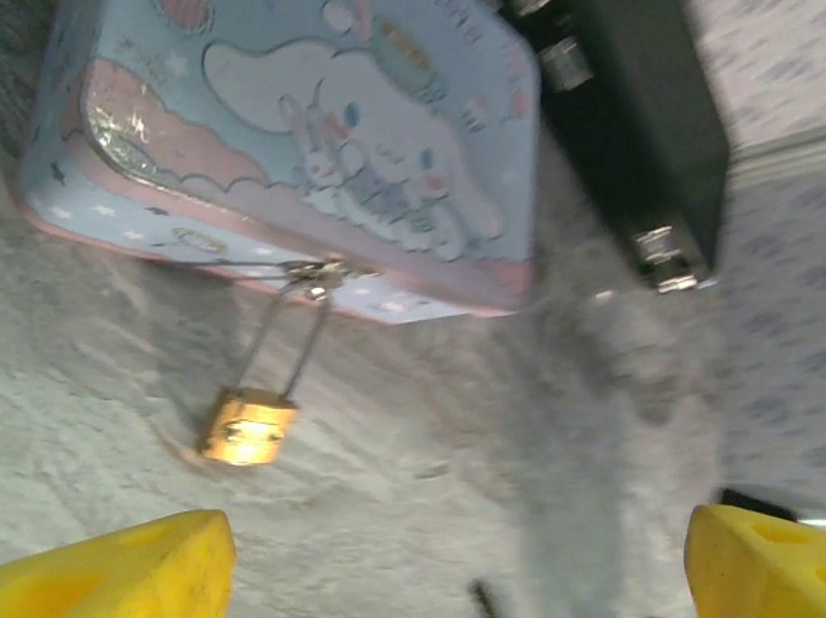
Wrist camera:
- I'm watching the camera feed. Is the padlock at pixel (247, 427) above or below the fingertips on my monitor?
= above
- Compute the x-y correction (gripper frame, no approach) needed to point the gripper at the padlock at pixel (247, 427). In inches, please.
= 2.9 left; 2.0 down
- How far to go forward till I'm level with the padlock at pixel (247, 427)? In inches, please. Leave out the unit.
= 3.9
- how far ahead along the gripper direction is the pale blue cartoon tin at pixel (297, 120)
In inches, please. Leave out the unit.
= 4.2
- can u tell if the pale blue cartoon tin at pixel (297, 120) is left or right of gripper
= left
